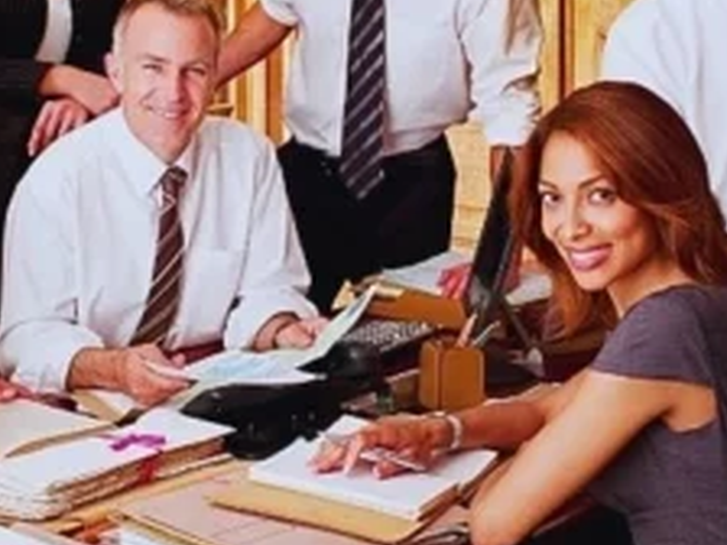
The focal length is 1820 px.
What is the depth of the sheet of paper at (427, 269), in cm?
287.9
